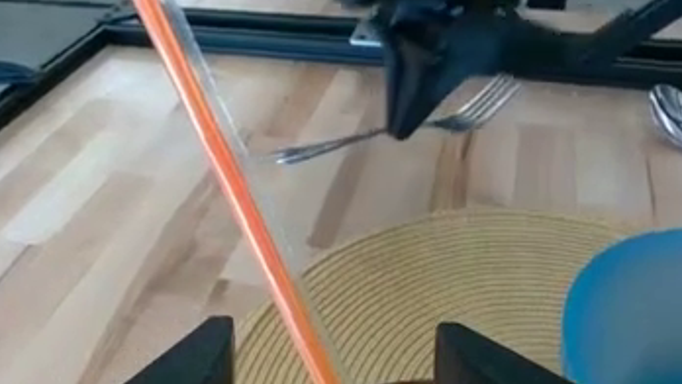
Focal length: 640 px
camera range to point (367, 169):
58 cm
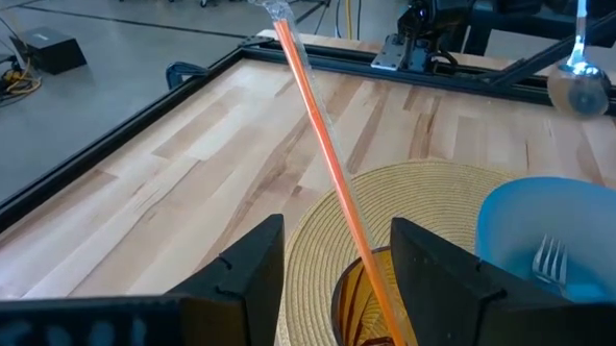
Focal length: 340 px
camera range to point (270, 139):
56 cm
